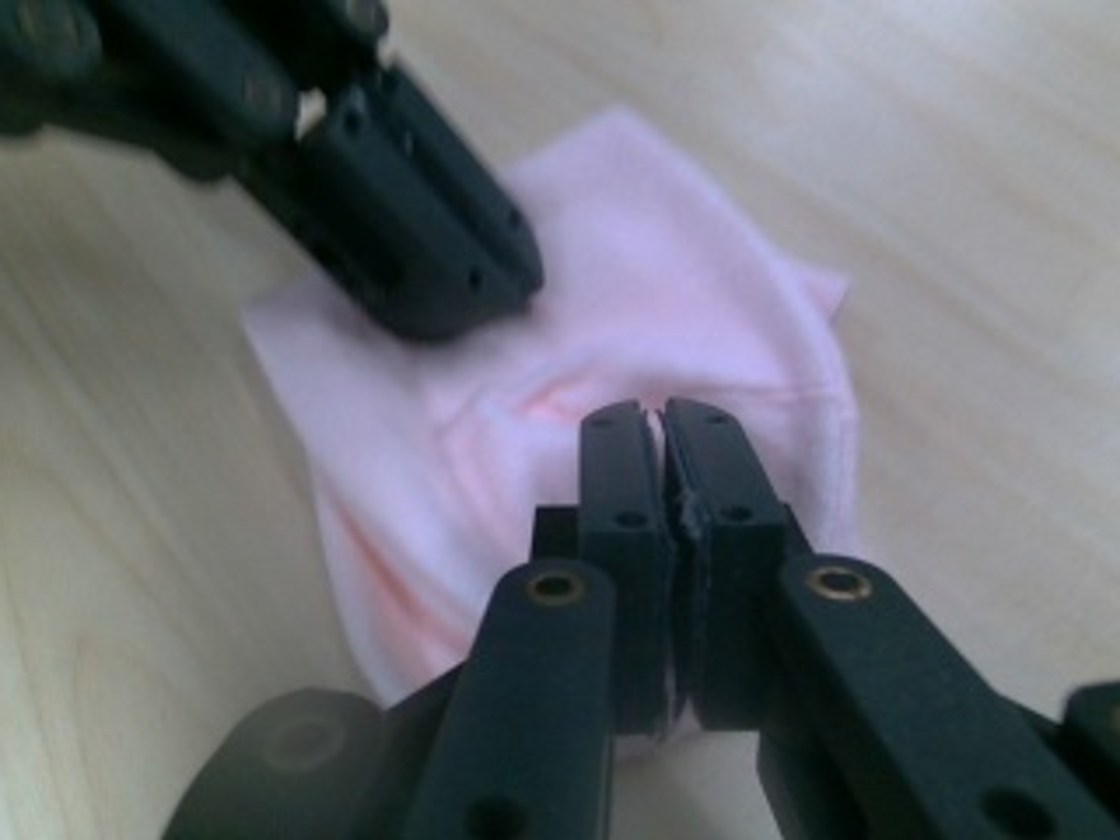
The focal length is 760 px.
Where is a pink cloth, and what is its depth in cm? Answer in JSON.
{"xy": [677, 313], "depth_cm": 12.0}
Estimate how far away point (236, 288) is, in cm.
14.9
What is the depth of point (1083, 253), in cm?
15.4
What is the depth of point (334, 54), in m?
0.109
